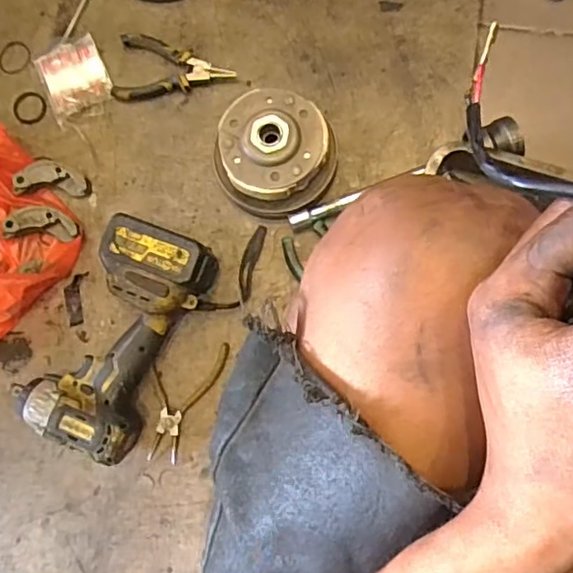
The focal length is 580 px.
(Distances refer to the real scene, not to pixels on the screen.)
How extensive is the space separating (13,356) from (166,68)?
404 millimetres

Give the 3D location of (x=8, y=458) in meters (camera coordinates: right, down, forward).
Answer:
(-0.329, 0.204, 0.681)

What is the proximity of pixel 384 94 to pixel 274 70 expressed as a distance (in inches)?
5.54

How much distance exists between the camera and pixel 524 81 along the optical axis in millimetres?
711

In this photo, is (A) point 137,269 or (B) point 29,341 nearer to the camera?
(A) point 137,269

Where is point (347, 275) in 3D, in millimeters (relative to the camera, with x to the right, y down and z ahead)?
(29, -5, 270)

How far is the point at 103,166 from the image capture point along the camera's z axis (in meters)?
0.727

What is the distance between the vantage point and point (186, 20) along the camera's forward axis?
2.472ft

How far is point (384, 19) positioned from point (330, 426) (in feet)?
2.049

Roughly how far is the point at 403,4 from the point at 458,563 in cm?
70.0

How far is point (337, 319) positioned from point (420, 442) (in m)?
0.066

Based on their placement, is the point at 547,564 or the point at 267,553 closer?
the point at 547,564

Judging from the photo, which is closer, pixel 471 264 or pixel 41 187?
pixel 471 264

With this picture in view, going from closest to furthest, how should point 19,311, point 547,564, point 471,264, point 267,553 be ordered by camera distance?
point 547,564 < point 471,264 < point 267,553 < point 19,311

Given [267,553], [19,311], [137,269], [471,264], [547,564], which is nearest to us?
[547,564]

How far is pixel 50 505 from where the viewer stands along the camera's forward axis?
0.661 meters

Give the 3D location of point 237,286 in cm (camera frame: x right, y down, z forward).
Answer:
(-5.8, 0.0, 68.8)

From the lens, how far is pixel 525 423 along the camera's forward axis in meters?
0.188

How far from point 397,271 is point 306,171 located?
0.401 metres

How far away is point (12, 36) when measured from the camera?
768mm

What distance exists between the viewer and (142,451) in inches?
25.89

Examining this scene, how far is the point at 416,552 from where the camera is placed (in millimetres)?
222

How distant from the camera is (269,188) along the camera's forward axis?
0.629 metres
